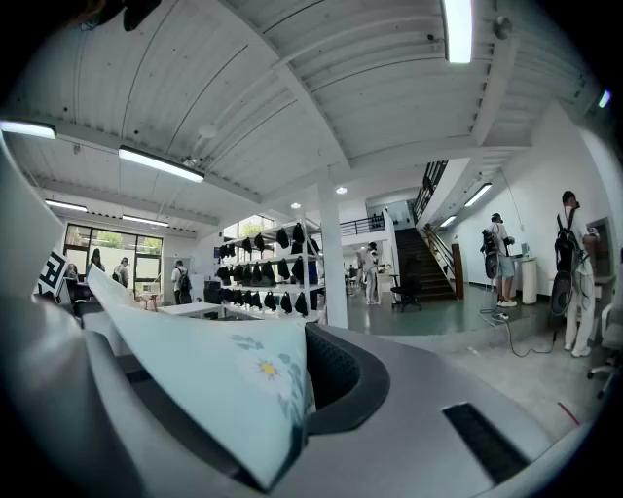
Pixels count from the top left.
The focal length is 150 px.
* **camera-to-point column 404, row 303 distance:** 2.65 metres
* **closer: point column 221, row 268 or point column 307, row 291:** Point column 307, row 291
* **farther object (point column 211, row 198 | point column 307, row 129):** Point column 211, row 198
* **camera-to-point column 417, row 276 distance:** 2.63 metres
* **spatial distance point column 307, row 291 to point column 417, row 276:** 2.47 metres
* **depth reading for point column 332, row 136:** 1.44 metres
